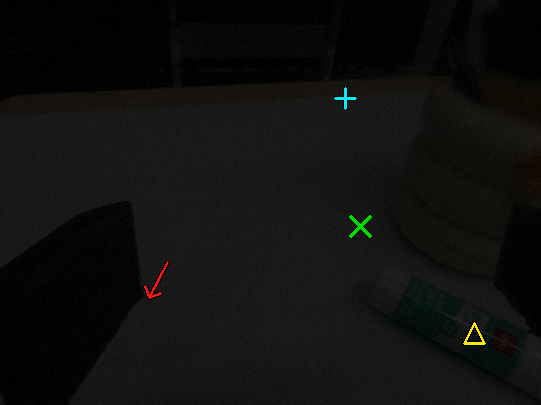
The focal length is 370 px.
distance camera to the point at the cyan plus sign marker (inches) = 17.4
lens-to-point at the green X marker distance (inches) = 10.1
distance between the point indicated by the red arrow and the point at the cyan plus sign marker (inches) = 13.4
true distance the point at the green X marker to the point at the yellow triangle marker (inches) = 4.1
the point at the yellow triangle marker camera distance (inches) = 6.7
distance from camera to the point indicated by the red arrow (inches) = 7.7
